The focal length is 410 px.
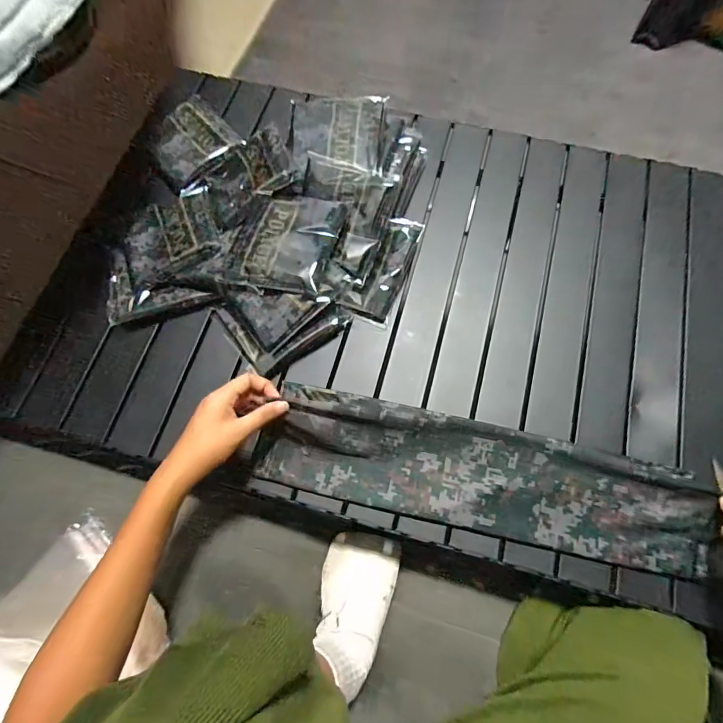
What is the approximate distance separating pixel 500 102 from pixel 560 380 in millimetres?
980

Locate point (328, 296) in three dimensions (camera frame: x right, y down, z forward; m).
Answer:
(-0.038, -0.076, 0.488)

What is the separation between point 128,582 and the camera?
35.0cm

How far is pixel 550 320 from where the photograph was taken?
527 millimetres

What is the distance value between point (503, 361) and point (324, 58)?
1.16 meters

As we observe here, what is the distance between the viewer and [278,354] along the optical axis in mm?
494

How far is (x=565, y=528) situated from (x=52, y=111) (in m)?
0.77

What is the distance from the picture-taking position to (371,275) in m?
0.54

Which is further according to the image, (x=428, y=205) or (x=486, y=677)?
(x=428, y=205)

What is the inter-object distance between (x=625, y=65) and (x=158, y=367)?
148.7 cm

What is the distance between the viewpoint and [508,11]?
4.276ft

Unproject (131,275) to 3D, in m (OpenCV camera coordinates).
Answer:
(-0.288, -0.108, 0.530)

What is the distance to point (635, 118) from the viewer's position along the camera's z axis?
1118 millimetres

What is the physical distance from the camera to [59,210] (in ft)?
1.85

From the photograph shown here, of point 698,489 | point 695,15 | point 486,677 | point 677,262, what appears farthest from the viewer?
point 695,15

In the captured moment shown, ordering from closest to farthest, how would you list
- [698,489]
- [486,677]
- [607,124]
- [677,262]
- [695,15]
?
1. [698,489]
2. [486,677]
3. [677,262]
4. [607,124]
5. [695,15]

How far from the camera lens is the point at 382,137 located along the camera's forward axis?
54.1 cm

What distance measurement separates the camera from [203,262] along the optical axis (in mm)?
520

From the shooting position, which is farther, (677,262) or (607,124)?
(607,124)

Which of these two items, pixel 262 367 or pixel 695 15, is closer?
pixel 262 367

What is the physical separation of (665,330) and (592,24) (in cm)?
129.8

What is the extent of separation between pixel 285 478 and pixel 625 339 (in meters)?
0.45

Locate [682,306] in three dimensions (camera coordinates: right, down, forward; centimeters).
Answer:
(41.2, -7.1, 52.1)
